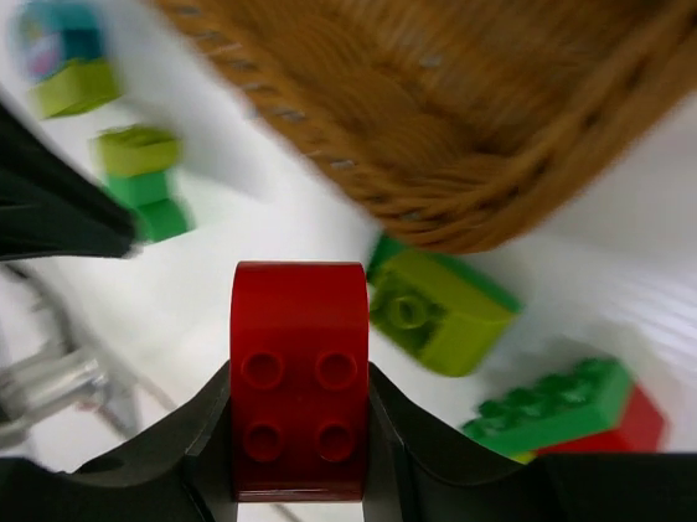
If this scene were split into depth-ordered layers for compositing, would the layer for the square lime brick at <139, 149> sit above the layer for the red lego at <298, 314>?
Options: yes | no
Answer:
no
In this photo, which edge of the red lego at <298, 314> faces toward the square lime brick at <139, 149>: left or right?
Options: right | left
Answer:
left
Treating the picture as a map oriented with north at the top, which is further south: the square lime brick at <139, 149> or the green lego at <582, 403>?
Options: the square lime brick | the green lego
Answer:
the green lego
If I tell you to grab whichever is farther right in the image, which do you take, the green lego at <582, 403> or the square lime brick at <139, 149>?
Options: the green lego | the square lime brick
Answer:
the green lego
Reading the picture as a north-up map, is the square lime brick at <139, 149> further north than the green lego at <582, 403>?
Options: no | yes
Answer:
yes
If the camera pans right, will the green lego at <582, 403> drift toward the middle of the frame?
Options: yes | no
Answer:
yes
